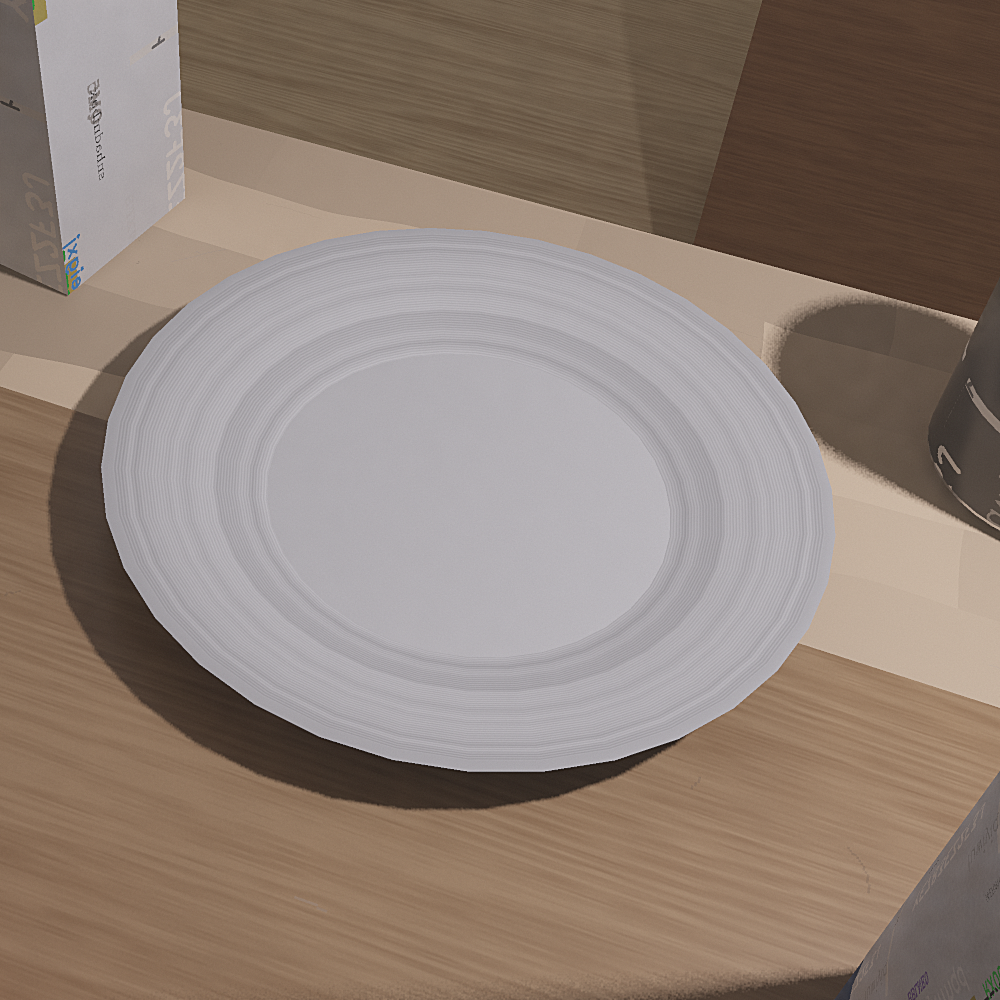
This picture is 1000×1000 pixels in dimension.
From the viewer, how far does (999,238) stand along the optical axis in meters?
1.508

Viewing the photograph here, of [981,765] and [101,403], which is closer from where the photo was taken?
[981,765]

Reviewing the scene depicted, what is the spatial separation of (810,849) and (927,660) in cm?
7.7

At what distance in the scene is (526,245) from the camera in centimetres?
47.7

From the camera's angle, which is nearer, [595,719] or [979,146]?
[595,719]

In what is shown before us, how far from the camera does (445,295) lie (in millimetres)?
467

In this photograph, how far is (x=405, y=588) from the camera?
1.293 ft

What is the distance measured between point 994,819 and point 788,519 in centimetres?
18.7

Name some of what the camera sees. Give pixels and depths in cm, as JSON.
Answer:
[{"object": "plate", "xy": [468, 500], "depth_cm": 41.9}]

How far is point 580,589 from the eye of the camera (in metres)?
0.402

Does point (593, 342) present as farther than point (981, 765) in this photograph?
Yes

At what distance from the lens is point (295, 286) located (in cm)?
45.4

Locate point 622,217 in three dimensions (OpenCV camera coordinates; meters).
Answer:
(0.158, -0.365, 1.860)

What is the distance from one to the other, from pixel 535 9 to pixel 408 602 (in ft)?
6.408

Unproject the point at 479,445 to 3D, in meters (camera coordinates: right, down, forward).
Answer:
(-0.006, -0.016, 0.434)

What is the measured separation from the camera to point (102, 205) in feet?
1.503

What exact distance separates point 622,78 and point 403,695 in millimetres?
1856

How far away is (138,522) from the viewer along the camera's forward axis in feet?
1.246
